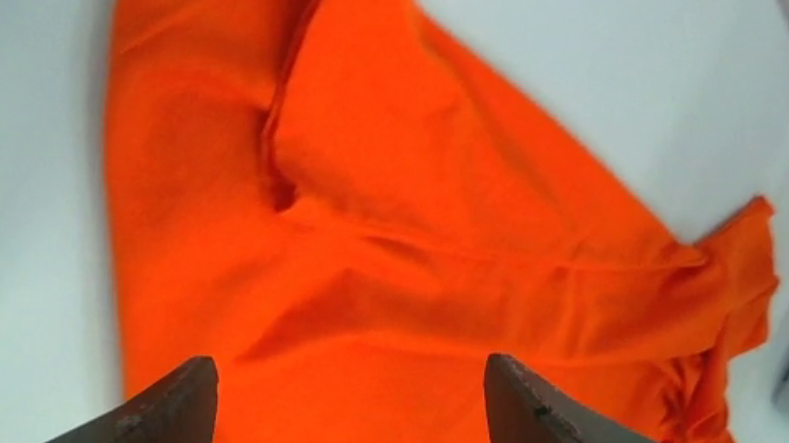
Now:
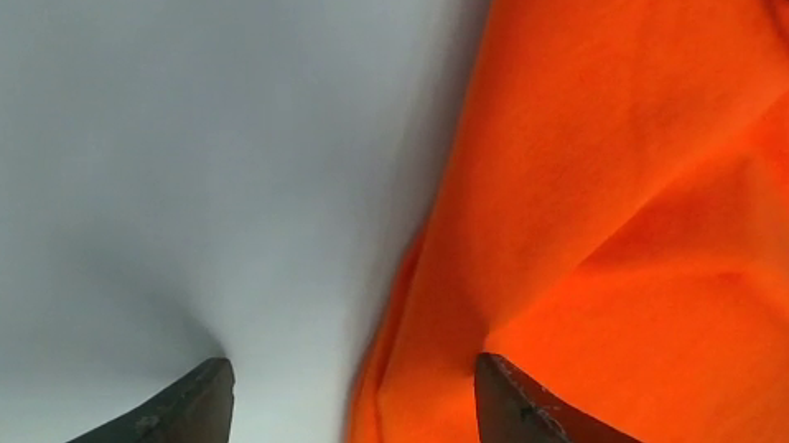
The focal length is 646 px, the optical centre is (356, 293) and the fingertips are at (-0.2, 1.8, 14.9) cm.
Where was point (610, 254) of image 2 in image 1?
[266, 350]
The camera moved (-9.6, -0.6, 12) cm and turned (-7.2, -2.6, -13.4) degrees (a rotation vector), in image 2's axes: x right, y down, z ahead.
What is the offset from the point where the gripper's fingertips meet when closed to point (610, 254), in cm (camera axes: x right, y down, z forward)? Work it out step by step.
Match in image 1: (266, 350)
Lens distortion: small
Corrected for the turn = (266, 350) rotated by (7.2, 2.6, 13.4) degrees = (294, 250)
Disparity in x = 294 - 610 = -316 px
Pixels from centre = 294 - 356 = -62 px
Depth = (focal length * move right - pixels from centre * move ahead) / disparity = (646 * (-9.6) - (-62) * 12) / (-316) = (-6201.6 - (-744)) / (-316) = -5457.6 / (-316) = 17.3 cm
Right of the camera = (x - centre x) * depth / focal length = (610 - 356) * 17.3 / 646 = 6.8 cm
Down from the camera = (y - centre y) * depth / focal length = (254 - 293) * 17.3 / 646 = -1.0 cm
From the fingertips = (right, down, depth) - fingertips = (6.8, -1.0, 17.3) - (-0.2, 1.8, 14.9) = (7.0, -2.8, 2.4) cm
Is that point where the fingertips would close? no
